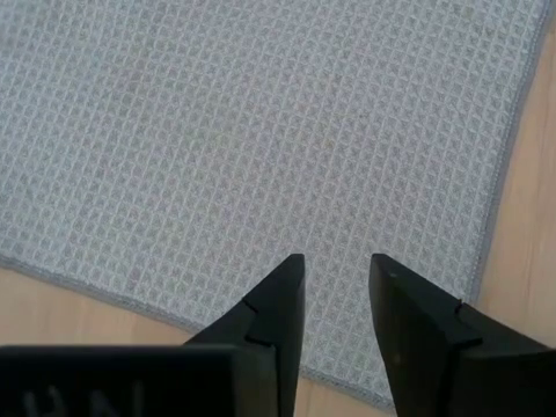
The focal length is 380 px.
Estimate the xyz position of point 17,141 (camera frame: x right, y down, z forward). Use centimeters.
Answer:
(-14.8, -3.8, 22.1)

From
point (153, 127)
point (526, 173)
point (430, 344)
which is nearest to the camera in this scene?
point (430, 344)

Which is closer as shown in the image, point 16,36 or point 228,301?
point 228,301

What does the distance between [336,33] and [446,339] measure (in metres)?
0.190

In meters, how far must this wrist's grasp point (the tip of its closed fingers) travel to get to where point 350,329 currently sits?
0.084

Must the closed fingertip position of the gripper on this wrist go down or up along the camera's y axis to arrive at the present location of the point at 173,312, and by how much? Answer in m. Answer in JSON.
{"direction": "down", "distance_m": 0.033}

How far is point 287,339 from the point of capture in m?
0.078

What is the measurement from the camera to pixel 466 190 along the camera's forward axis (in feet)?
0.605

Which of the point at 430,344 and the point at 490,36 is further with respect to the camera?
the point at 490,36

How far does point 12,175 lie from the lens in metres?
0.219

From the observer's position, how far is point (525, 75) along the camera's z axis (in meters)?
0.190

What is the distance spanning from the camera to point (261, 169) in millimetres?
200

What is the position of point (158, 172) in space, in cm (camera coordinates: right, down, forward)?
(-6.5, -2.0, 20.7)

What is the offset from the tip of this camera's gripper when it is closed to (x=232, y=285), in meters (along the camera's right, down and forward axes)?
(-0.040, 0.019, 0.083)

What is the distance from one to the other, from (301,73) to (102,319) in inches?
6.60

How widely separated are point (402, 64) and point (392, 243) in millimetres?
98

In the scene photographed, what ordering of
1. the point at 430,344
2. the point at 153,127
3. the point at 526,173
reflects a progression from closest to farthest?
the point at 430,344, the point at 526,173, the point at 153,127

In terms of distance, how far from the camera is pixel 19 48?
0.759 feet

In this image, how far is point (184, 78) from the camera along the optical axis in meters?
0.215

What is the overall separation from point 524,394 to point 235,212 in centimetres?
16.6

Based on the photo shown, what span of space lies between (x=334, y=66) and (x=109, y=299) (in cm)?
17.2

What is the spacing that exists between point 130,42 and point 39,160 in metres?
0.085

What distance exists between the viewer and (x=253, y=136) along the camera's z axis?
20.4 centimetres

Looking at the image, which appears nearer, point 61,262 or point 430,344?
point 430,344

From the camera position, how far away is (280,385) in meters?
0.073

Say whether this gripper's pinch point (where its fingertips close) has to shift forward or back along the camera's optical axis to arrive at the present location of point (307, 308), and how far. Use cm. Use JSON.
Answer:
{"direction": "forward", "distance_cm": 7.6}

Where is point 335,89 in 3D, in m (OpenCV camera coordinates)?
(0.031, -0.064, 0.202)
